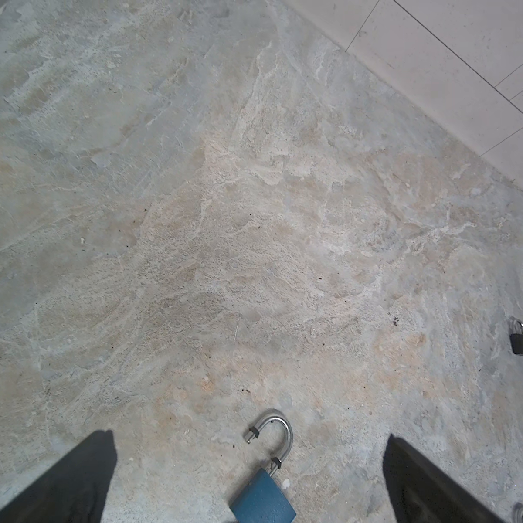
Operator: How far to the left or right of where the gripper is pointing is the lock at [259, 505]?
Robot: 1.0 cm right
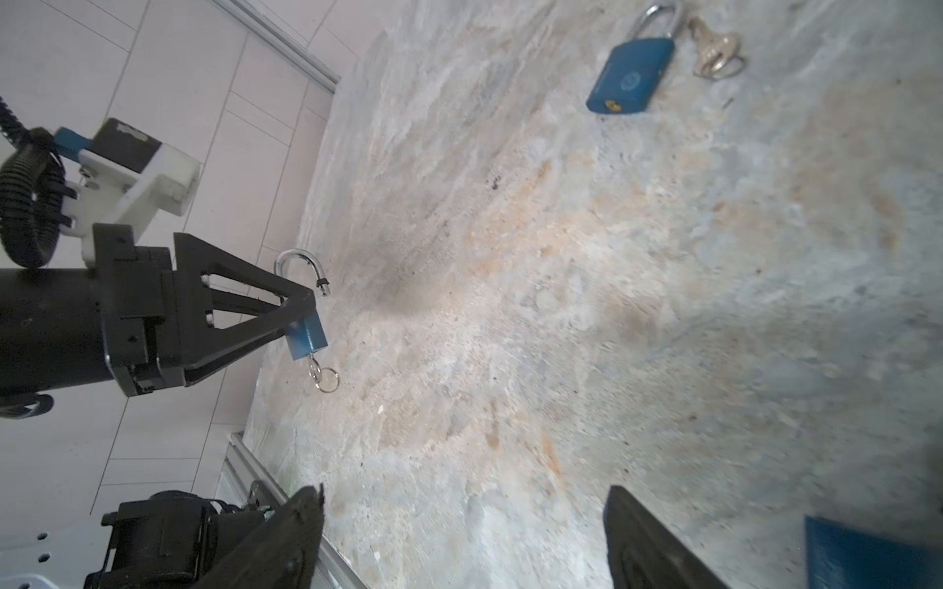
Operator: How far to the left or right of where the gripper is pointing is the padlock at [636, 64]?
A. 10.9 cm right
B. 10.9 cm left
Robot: A.
